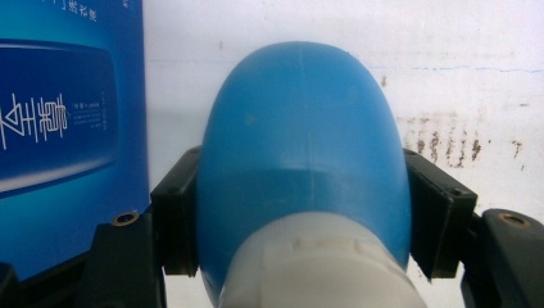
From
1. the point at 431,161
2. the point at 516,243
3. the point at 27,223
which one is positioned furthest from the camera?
the point at 431,161

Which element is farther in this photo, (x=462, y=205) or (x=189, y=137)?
(x=189, y=137)

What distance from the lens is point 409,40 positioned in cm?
20.6

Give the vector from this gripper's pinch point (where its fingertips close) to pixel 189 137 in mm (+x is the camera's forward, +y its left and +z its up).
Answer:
(111, 76, 19)

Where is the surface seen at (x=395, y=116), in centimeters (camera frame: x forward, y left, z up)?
(21.9, -9.9, 3.0)

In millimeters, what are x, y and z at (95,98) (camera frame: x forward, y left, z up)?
(152, 97, 31)

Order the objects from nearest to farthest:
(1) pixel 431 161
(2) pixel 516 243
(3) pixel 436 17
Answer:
(2) pixel 516 243
(3) pixel 436 17
(1) pixel 431 161

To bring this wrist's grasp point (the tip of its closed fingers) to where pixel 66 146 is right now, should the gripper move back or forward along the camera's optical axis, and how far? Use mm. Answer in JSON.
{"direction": "forward", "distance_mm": 20}

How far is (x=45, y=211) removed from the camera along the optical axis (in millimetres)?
123

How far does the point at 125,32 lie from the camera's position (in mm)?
180

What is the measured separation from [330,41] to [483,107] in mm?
132

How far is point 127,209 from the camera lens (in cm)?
20.0

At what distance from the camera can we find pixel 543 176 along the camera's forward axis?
0.230m

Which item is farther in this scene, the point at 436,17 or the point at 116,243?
the point at 436,17

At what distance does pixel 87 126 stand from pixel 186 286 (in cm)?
17.5

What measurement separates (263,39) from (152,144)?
0.121 m

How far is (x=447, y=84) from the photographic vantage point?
213 millimetres

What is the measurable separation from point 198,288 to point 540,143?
317 millimetres

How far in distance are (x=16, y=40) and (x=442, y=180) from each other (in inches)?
6.10

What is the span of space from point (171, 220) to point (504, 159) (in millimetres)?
268

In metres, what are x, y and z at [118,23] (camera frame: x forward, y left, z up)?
(0.171, 0.095, 0.081)

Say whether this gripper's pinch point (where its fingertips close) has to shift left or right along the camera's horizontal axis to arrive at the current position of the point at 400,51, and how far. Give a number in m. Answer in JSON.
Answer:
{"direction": "right", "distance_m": 0.087}

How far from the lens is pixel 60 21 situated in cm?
12.4

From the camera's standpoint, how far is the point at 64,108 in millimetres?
129

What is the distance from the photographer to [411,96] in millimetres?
216

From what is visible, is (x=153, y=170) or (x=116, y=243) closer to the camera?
(x=116, y=243)

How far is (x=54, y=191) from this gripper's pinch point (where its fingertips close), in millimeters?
112
